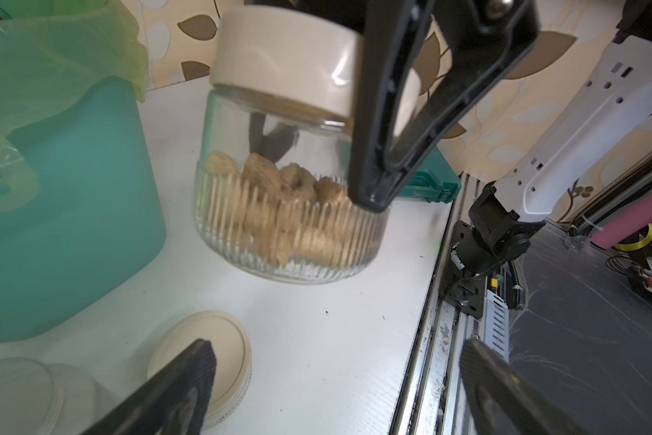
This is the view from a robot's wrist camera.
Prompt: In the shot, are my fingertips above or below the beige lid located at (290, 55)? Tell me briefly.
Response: The fingertips appear below the beige lid located at (290, 55) in the shot.

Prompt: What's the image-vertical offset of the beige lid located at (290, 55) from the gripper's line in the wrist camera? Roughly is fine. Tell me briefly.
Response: Should be 9 cm up.

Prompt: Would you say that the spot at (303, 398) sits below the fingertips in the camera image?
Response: Yes.

